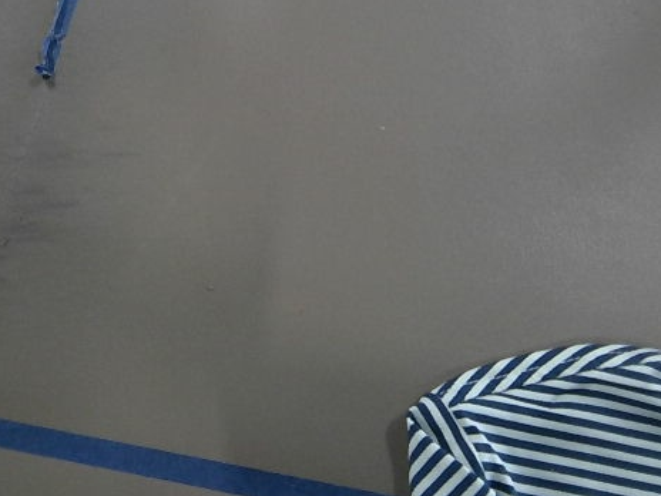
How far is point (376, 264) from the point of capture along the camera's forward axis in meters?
0.28

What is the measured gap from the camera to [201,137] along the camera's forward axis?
11.34 inches

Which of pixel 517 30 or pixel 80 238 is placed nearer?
pixel 80 238

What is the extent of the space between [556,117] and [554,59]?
3.1cm

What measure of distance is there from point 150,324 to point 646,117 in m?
0.24

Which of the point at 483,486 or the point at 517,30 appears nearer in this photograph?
the point at 483,486

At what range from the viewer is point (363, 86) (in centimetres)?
30.3

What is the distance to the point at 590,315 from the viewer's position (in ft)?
0.92

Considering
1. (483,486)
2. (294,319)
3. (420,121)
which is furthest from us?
(420,121)

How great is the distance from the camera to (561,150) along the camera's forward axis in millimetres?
302

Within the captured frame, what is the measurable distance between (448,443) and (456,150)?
125mm

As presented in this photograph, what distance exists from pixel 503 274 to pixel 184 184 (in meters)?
0.14

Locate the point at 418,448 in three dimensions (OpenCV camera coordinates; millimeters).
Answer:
(32, 74, 254)

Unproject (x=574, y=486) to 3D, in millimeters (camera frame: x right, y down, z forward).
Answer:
(89, 87, 255)

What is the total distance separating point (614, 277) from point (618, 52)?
0.11 meters

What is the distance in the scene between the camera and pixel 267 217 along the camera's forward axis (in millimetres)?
280

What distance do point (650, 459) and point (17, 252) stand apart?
0.851 feet

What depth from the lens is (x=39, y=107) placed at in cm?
28.5

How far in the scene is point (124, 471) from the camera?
245mm

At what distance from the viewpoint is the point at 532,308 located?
27.9 cm

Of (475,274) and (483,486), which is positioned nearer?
(483,486)

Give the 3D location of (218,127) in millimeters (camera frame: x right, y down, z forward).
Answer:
(-50, -54, 290)

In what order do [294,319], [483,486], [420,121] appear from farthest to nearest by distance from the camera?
[420,121], [294,319], [483,486]
